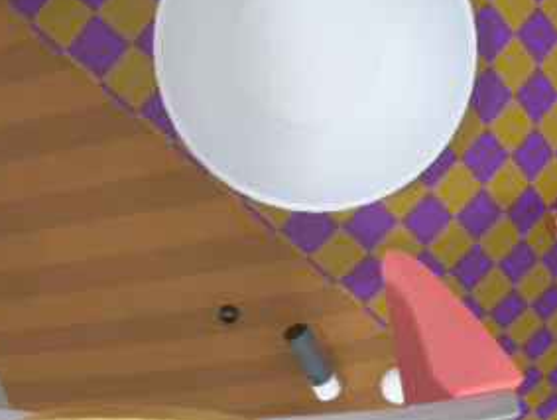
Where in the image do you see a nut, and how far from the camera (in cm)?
(229, 320), 26.4 cm

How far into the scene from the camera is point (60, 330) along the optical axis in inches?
10.24

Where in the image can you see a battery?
(311, 361)

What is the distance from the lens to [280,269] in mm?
260

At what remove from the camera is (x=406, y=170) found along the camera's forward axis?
8.25 inches

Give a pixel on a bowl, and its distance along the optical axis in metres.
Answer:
(315,48), 0.217 metres

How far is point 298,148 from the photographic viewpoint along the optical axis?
225 millimetres

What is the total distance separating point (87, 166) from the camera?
0.230m

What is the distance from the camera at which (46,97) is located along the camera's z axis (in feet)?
0.709
